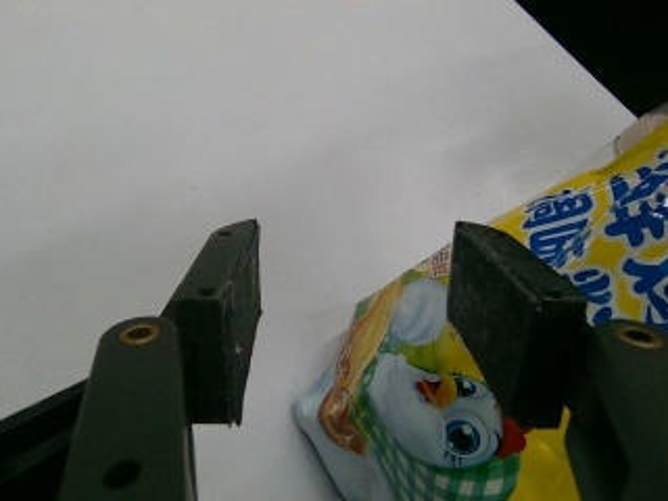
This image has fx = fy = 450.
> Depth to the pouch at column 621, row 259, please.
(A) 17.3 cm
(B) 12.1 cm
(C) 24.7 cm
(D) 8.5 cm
B
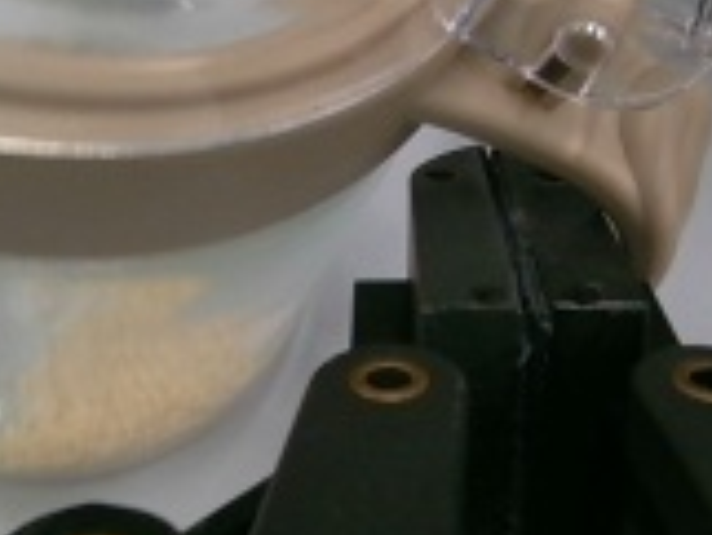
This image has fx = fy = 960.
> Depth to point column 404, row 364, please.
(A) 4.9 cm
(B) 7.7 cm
B
